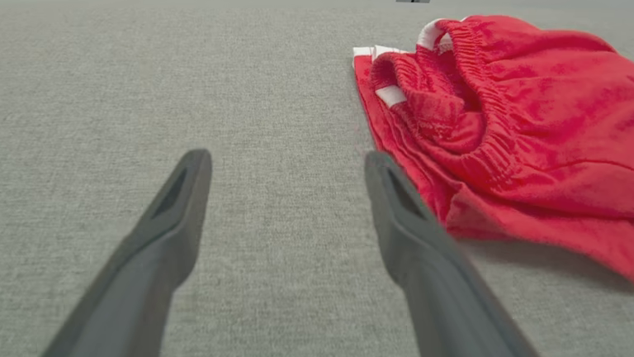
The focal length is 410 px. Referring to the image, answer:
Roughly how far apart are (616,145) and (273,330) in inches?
6.68

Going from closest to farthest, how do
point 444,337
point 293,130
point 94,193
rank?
point 444,337 → point 94,193 → point 293,130

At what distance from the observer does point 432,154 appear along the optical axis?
197 mm

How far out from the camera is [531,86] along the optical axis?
8.23 inches

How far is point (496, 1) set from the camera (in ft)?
2.383

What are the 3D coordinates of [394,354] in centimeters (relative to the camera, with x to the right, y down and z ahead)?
(2.8, 6.3, 15.2)

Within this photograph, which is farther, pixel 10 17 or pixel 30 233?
pixel 10 17

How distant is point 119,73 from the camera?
260 mm

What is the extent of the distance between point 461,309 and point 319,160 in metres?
0.150

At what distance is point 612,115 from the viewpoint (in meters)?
0.192

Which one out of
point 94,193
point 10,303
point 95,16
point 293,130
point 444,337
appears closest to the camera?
point 444,337

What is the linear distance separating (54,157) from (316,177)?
0.447 ft

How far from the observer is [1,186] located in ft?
0.610

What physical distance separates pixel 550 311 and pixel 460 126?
0.086 metres

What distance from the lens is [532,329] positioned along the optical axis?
0.163 meters

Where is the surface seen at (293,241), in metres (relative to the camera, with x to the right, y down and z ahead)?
(-0.010, 0.027, 0.179)

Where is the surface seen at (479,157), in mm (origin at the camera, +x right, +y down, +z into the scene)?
(72, -9, 181)

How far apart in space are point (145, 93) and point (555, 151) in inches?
9.01

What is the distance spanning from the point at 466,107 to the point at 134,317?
0.191 metres

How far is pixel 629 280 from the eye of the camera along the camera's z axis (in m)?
0.180

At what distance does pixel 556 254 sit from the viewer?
0.608ft

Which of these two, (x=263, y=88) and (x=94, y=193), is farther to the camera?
(x=263, y=88)

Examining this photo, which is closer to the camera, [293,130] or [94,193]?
[94,193]
